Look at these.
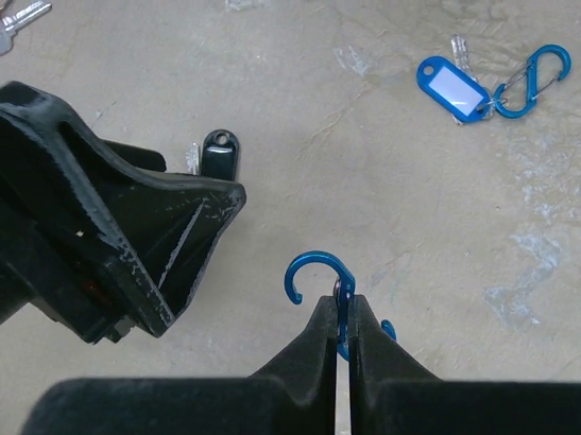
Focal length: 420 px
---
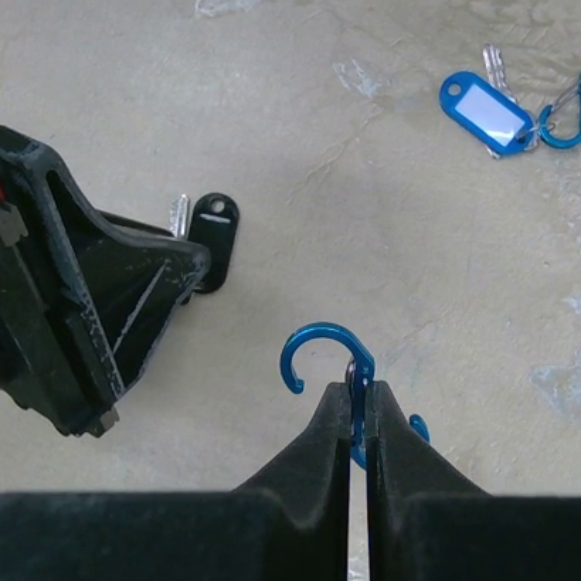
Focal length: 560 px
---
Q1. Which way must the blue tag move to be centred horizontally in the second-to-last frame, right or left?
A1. left

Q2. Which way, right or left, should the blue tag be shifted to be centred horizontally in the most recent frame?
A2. left

